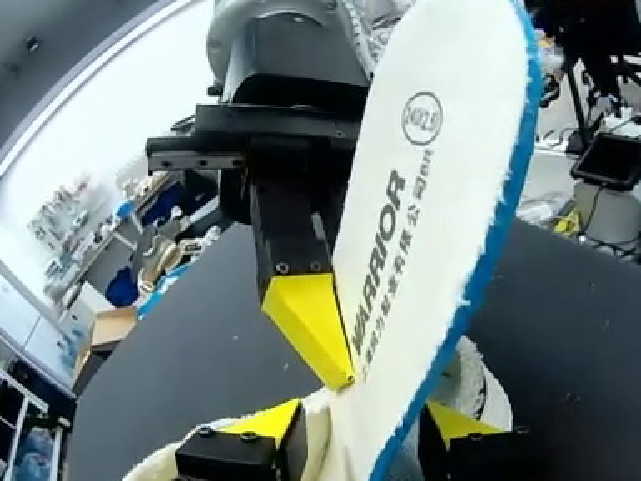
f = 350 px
<question>Guess how far the surface at (87, 175) is from the lens. [millimetres]</question>
<answer>3848 mm.</answer>
<question>For the surface at (142, 416) and the surface at (412, 125), whose distance to the camera is larger?</question>
<answer>The surface at (142, 416).</answer>
<question>What's the depth to the surface at (603, 278) (millimetres)?</question>
<answer>164 mm.</answer>
<question>Camera-wise, the surface at (397, 290) or the surface at (165, 89), which is closer?</question>
<answer>The surface at (397, 290).</answer>
<question>If you stretched a string from the surface at (87, 175) straight to the surface at (397, 290), how long would it be (millimetres)?</question>
<answer>4968 mm.</answer>
<question>Report the depth value at the surface at (183, 178). [millimetres]</question>
<answer>3665 mm.</answer>
<question>The surface at (142, 416) and the surface at (183, 178): distance (millimetres)?</question>
<answer>3663 mm.</answer>
<question>How far do you reckon the surface at (412, 125) is from the surface at (603, 278) (millimetres)?</question>
<answer>180 mm.</answer>
